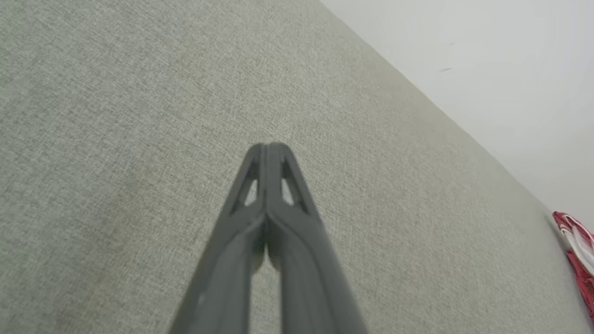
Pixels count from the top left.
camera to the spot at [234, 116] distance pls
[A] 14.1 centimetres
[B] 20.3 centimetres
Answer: B
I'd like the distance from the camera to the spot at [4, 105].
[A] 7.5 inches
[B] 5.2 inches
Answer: B
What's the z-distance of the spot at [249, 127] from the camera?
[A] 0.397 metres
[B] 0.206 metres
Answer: B
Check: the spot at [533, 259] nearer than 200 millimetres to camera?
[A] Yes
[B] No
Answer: B
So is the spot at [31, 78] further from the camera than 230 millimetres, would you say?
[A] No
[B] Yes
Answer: A
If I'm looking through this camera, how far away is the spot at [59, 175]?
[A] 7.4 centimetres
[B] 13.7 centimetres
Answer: B
